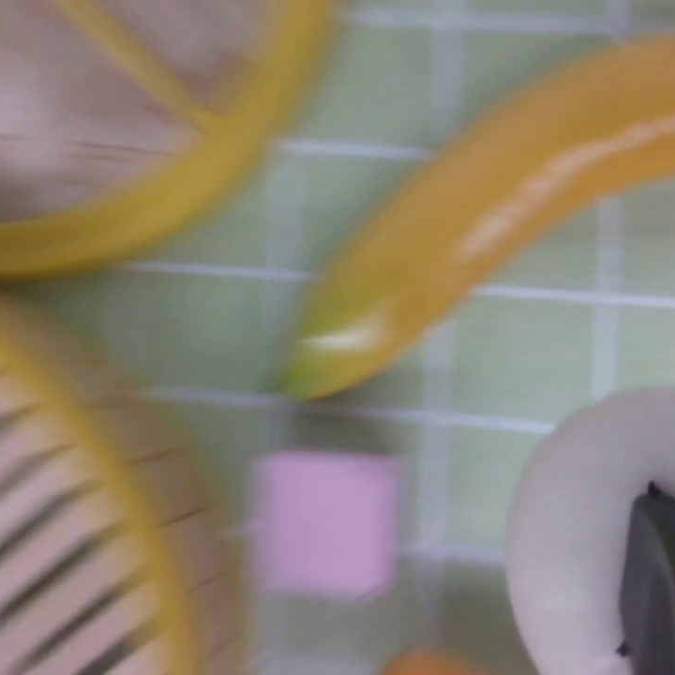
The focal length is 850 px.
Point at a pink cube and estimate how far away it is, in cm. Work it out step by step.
Location: (325, 490)
Edges: (323, 596), (329, 453)
Size in the image = √((329 − 323)² + (596 − 453)²) = 143 px
Actual size ≈ 3.8 cm
Distance = focal length × actual size / size in the image = 850 × 3.8 / 143 = 22.6 cm
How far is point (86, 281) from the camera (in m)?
0.274
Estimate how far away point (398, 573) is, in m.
0.258
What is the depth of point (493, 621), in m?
0.254
